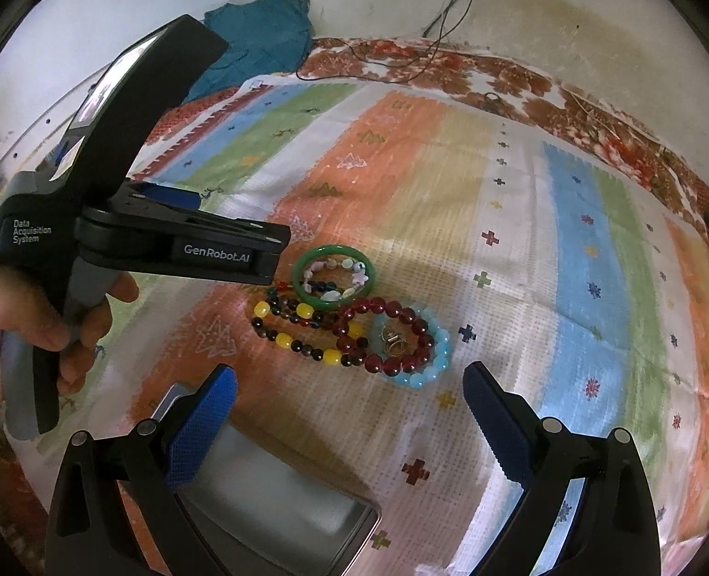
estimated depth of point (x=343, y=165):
34.6cm
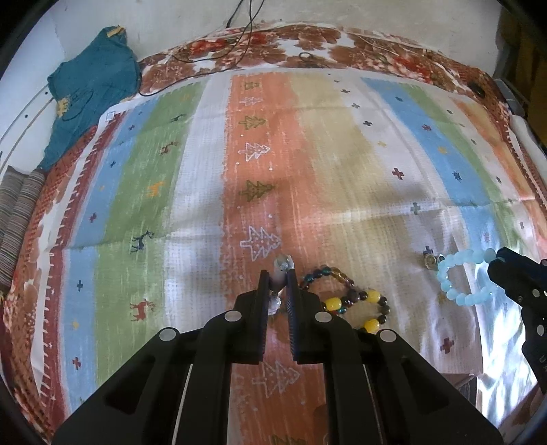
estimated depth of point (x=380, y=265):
19.8cm
